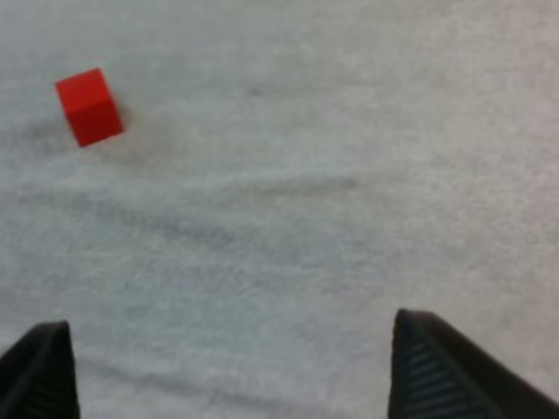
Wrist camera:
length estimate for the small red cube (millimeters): 54
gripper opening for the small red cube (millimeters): 38
